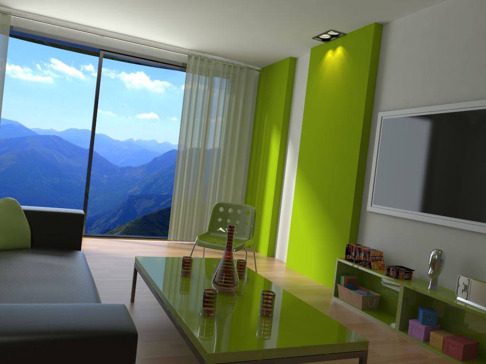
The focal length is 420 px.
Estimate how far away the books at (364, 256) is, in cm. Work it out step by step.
Opposite edges: (345, 251), (384, 263)
True size: about 35.8 cm
Size in pixels = sqrt((384 - 345)^2 + (263 - 251)^2) = 41 px
Depth = focal length * true size / size in pixels = 420 * 35.8 / 41 = 366.7 cm
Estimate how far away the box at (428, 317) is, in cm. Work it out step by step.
Opposite edges: (417, 316), (437, 316)
True size: about 14.6 cm
Size in pixels = 437 - 417 = 20 px
Depth = focal length * true size / size in pixels = 420 * 14.6 / 20 = 306.6 cm
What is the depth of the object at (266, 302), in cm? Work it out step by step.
Opposite edges: (269, 290), (266, 317)
True size: about 14.1 cm
Size in pixels = sqrt((269 - 266)^2 + (317 - 290)^2) = 27 px
Depth = focal length * true size / size in pixels = 420 * 14.1 / 27 = 219.3 cm
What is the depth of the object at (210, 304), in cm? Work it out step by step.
Opposite edges: (210, 288), (207, 317)
True size: about 14.1 cm
Size in pixels = sqrt((210 - 207)^2 + (317 - 288)^2) = 29 px
Depth = focal length * true size / size in pixels = 420 * 14.1 / 29 = 204.2 cm
